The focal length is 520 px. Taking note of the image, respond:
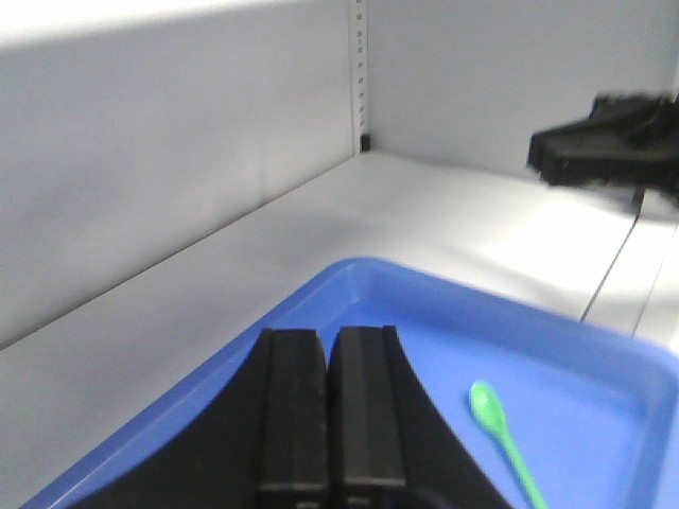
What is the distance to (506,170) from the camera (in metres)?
0.65

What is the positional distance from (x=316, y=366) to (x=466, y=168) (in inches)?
24.19

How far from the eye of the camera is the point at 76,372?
0.40m

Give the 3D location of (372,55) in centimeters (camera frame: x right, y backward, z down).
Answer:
(6.1, -69.6, -23.6)

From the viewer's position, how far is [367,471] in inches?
2.88

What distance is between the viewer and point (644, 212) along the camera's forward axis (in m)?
0.54

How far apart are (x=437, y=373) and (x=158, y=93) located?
347 mm

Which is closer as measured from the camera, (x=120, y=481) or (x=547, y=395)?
(x=120, y=481)

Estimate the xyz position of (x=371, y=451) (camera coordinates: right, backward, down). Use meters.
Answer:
(0.007, -0.077, 0.032)

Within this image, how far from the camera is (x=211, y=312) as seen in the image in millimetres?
449

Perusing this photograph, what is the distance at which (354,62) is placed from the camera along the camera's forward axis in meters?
0.69

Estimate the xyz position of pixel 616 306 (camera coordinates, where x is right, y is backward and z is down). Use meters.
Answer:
(0.229, -0.417, 0.059)

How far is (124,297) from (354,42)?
431mm

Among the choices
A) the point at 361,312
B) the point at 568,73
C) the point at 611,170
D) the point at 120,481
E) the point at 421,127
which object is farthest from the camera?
the point at 421,127

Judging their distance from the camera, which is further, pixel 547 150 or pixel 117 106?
pixel 117 106

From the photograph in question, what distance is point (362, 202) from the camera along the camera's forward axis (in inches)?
24.17

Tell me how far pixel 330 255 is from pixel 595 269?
0.786ft

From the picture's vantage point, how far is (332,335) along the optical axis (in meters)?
0.40

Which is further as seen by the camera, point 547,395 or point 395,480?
point 547,395

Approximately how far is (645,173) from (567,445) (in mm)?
159

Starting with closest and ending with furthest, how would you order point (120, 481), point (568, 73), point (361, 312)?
point (120, 481) → point (361, 312) → point (568, 73)

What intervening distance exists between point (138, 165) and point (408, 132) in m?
0.37

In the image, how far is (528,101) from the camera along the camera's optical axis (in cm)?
59.1
